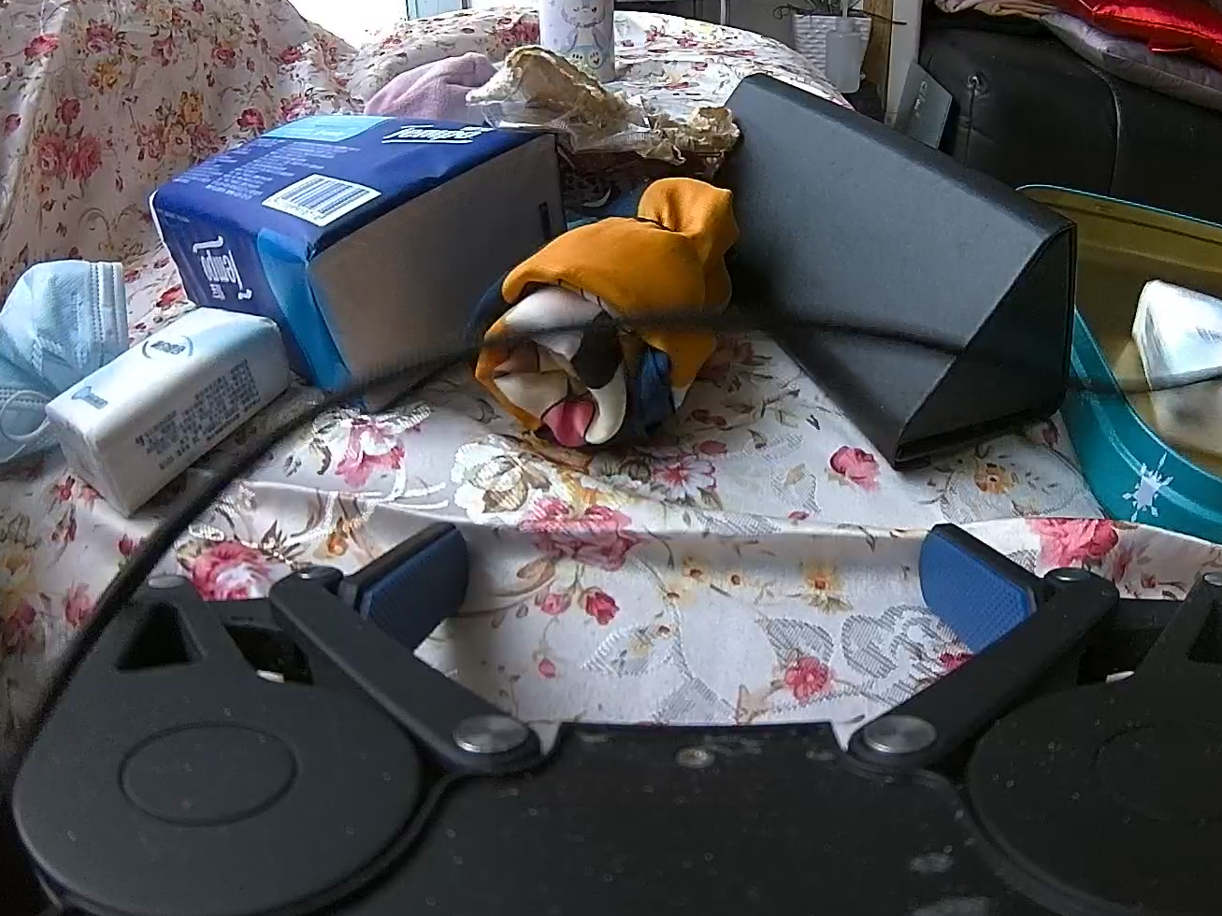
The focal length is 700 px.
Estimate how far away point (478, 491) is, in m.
0.158
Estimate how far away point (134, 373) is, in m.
0.154
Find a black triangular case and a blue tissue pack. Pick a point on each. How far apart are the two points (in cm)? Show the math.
Black triangular case: at (886, 253), depth ≈ 18.2 cm
Blue tissue pack: at (354, 236), depth ≈ 16.3 cm
Gap across the image ≈ 14.0 cm
Depth gap = 18.2 - 16.3 = 1.9 cm
Straight-line distance = sqrt(gap across the image^2 + depth gap^2) = sqrt(14.0^2 + 1.9^2) = 14.1 cm
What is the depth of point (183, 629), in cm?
6.5
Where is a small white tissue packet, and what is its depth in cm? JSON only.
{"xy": [167, 403], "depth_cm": 15.1}
